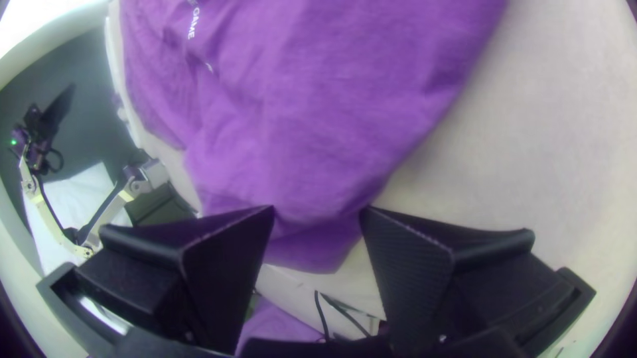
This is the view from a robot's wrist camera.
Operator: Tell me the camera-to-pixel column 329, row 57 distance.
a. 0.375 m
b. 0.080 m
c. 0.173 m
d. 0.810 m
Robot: b
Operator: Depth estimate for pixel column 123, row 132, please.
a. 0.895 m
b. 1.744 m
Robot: a
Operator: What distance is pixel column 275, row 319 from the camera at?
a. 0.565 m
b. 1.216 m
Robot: a
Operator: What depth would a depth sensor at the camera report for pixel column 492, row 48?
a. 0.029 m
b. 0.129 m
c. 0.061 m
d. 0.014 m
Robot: c
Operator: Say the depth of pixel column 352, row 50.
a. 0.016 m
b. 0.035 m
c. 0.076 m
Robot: c
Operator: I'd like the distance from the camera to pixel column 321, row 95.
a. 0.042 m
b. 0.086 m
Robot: b
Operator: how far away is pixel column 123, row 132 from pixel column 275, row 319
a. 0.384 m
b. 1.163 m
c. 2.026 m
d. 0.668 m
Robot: b
